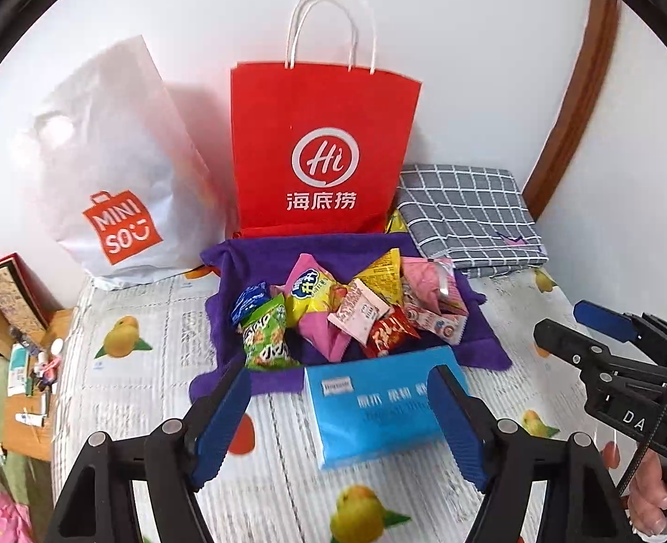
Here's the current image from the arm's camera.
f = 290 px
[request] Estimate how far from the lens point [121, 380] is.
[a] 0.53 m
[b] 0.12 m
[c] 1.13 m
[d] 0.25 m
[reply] d
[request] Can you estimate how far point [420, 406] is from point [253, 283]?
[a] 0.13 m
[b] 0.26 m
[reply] b
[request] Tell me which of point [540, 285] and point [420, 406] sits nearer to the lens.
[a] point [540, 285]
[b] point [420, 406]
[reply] b
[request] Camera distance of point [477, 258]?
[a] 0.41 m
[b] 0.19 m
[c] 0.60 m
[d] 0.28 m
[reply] a
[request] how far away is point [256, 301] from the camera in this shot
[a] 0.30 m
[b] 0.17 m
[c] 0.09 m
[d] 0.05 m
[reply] a
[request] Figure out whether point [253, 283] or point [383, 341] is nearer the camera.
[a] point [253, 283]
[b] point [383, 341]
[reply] b
